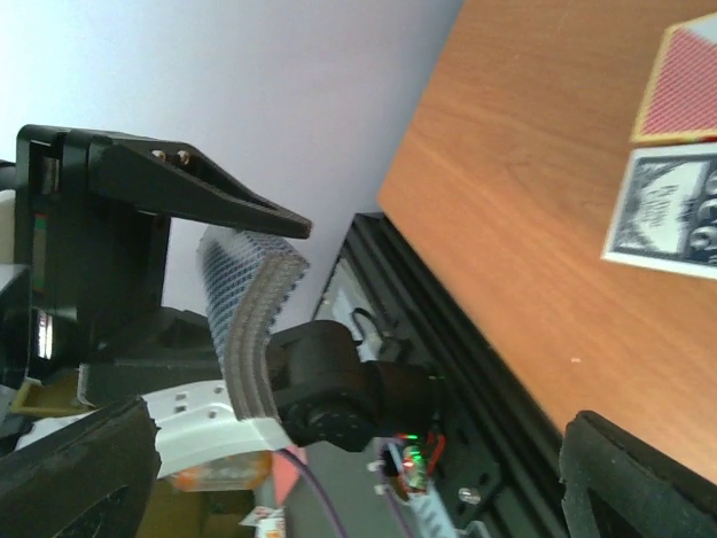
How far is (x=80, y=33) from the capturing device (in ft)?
1.452

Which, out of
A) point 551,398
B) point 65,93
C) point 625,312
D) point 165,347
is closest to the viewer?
point 165,347

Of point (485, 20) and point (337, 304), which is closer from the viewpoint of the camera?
point (485, 20)

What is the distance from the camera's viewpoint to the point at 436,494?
372mm

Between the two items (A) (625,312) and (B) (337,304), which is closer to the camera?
(A) (625,312)

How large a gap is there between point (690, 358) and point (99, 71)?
0.557m

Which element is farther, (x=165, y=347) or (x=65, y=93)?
(x=65, y=93)

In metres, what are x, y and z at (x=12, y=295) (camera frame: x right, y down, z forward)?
(-0.128, 0.010, 0.164)

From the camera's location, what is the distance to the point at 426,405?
36.8 centimetres

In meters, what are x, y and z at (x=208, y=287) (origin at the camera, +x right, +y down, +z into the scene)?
(-0.058, 0.007, 0.173)

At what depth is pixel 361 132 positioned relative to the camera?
57.7 cm

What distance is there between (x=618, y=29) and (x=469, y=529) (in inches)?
14.46

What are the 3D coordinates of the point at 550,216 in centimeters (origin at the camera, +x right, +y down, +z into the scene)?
(13.6, -3.7, 31.8)

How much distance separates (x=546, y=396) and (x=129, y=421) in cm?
27.3

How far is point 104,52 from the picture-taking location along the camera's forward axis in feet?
1.496

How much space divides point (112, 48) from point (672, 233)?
0.514m

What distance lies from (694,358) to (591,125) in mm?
163

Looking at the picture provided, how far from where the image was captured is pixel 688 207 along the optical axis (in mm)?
217

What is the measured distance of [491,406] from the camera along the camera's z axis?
1.133 feet

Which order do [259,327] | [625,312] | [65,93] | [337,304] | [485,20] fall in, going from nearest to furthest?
[259,327]
[625,312]
[485,20]
[65,93]
[337,304]

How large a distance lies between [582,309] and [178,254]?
49.6 cm

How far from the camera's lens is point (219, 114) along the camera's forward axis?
52.0cm

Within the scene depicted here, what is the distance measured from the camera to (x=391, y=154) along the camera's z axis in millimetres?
603
